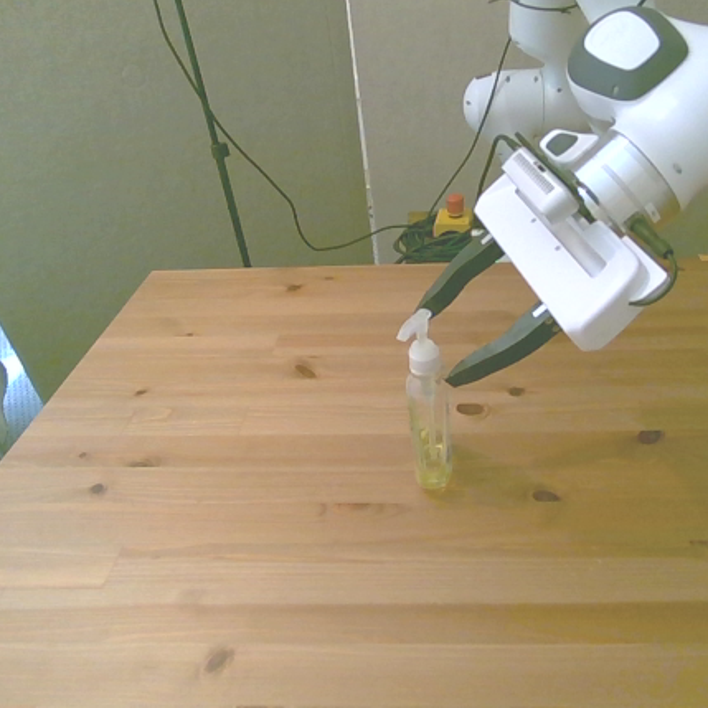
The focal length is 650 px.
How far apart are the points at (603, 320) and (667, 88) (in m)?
0.183
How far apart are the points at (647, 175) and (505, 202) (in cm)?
13.4
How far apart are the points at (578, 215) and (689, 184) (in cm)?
8.4
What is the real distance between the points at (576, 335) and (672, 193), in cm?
13.2
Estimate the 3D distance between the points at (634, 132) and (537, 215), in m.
0.100
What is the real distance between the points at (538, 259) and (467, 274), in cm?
8.3
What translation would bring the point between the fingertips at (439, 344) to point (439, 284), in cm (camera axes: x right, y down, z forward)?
0.0, -5.2, 2.2
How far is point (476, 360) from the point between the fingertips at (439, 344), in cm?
5.7
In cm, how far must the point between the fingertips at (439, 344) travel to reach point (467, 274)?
6.8
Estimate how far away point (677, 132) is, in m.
0.471
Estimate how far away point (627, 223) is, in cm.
48.5
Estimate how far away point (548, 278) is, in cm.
49.4
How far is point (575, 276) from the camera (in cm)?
47.9
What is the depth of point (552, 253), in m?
0.505
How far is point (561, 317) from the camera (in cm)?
46.8
